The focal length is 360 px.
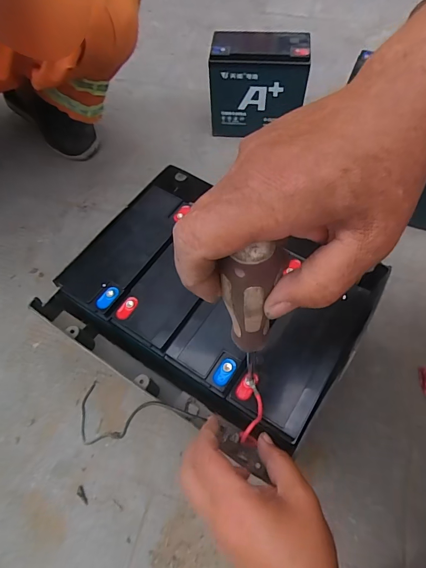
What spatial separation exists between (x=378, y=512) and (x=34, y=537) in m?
0.438

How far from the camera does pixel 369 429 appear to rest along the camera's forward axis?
19.78 inches

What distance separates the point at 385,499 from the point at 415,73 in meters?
0.502

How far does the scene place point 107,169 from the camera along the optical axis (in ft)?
2.516

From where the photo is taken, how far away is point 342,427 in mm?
506

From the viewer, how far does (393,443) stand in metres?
0.495

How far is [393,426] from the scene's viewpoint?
0.505m

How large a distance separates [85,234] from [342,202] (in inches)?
24.29

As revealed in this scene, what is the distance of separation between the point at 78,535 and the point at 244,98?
0.782 meters

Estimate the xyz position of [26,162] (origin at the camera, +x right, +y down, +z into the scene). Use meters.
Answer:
(-0.400, -0.261, 0.764)

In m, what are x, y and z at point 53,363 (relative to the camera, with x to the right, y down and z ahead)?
(-0.249, 0.125, 0.556)

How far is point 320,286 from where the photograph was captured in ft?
0.539

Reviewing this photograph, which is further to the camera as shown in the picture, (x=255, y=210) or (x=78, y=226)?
(x=78, y=226)

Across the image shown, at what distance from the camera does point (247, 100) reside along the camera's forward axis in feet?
2.381

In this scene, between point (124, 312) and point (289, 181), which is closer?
point (289, 181)

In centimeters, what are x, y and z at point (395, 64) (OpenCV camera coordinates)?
(8.4, -10.1, 16.3)

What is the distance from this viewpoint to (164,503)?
46.6 centimetres

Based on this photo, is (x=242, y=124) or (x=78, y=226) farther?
(x=242, y=124)

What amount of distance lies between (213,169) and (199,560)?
2.225 feet

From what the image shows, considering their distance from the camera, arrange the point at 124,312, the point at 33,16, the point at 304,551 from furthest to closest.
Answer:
the point at 33,16
the point at 124,312
the point at 304,551

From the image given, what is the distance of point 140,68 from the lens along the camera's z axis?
0.957 m

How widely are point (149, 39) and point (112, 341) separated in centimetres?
98.2

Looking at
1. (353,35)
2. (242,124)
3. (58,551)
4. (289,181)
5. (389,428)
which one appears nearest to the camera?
(289,181)
